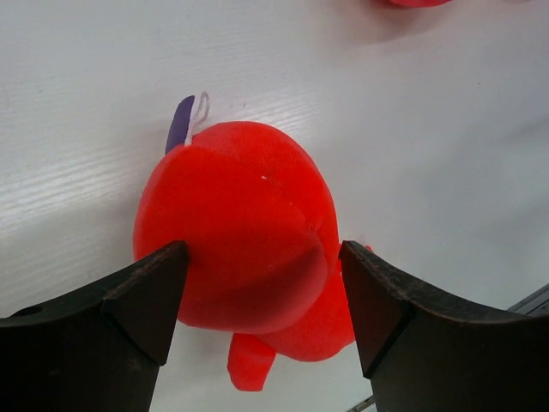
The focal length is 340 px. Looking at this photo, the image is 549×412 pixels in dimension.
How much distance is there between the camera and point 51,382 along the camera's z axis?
0.207 feet

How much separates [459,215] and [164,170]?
29.3 cm

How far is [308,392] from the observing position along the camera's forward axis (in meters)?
0.28

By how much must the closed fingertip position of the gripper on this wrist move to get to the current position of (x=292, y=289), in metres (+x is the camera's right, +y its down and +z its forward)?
(0.013, 0.019, 0.002)

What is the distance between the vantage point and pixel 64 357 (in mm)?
65

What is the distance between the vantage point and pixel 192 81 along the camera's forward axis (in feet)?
0.77

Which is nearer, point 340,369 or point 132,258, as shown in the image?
point 132,258

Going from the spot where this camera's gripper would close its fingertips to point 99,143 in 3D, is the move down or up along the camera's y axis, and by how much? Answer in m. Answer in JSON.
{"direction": "up", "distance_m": 0.059}

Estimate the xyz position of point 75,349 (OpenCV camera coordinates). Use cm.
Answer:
(-4.1, 2.8, 6.8)

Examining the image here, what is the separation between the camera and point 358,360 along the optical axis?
292 millimetres

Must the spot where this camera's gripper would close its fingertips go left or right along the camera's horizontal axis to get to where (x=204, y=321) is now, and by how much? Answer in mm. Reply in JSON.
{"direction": "left", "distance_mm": 27}

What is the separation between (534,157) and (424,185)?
0.16 meters

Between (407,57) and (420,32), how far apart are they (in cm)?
3.0

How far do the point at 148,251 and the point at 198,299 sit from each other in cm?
3.0

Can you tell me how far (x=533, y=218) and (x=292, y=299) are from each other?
35.2 cm

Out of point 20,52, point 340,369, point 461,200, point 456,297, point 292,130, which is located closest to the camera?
point 456,297

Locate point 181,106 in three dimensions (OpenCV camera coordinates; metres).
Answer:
(-0.064, -0.070, 0.224)

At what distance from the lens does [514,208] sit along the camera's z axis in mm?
356

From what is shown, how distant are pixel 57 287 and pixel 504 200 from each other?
0.41 metres

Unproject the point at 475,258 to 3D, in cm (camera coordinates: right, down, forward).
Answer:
(20.2, 4.9, 33.8)

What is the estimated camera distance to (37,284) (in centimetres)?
20.5

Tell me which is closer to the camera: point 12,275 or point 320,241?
point 320,241

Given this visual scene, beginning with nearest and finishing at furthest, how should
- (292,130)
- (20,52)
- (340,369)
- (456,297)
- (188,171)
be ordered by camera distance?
(456,297), (188,171), (20,52), (292,130), (340,369)

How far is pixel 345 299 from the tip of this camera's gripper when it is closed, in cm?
9.2

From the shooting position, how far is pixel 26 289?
20.3 centimetres

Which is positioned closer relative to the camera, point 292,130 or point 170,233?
point 170,233

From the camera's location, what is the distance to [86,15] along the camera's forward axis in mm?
209
